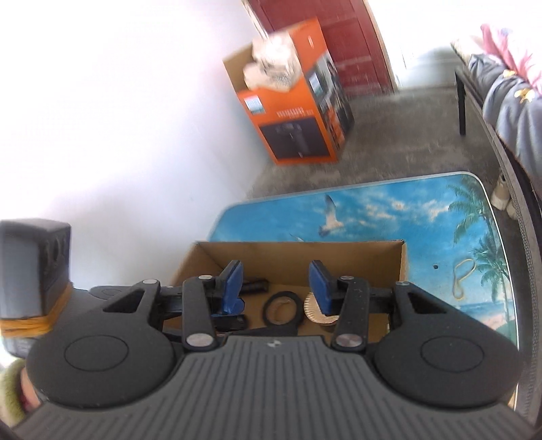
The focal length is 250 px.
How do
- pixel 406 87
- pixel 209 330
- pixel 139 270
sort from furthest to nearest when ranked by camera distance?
1. pixel 406 87
2. pixel 139 270
3. pixel 209 330

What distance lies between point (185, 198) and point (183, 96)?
1.650 ft

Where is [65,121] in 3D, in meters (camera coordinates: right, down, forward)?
(-0.745, -0.306, 0.643)

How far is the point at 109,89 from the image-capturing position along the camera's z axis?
783 mm

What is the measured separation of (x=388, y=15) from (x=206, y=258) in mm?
1840

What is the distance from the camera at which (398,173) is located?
3.616 feet

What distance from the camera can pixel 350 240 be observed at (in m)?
0.41

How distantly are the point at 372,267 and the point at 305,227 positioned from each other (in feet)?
0.68

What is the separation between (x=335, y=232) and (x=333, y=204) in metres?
0.07

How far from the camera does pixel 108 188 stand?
2.664 ft

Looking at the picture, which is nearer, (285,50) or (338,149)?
(285,50)

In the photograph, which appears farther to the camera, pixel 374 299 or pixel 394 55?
pixel 394 55

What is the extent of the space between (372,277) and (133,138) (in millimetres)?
992

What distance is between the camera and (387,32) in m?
1.33

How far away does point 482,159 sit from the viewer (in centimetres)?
88.1

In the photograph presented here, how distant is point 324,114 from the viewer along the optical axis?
1225 millimetres

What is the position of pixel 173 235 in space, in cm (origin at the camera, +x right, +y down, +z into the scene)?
(-44.2, 13.0, 105.9)

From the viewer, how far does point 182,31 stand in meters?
1.06

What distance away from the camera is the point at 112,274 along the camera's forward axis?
0.80 m

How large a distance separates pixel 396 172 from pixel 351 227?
2.777ft

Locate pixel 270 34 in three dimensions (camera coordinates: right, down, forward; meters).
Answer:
(-0.027, -1.340, 1.647)

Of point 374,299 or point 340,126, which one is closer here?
point 374,299

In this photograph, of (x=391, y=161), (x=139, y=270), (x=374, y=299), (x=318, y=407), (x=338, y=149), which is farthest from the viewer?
(x=338, y=149)
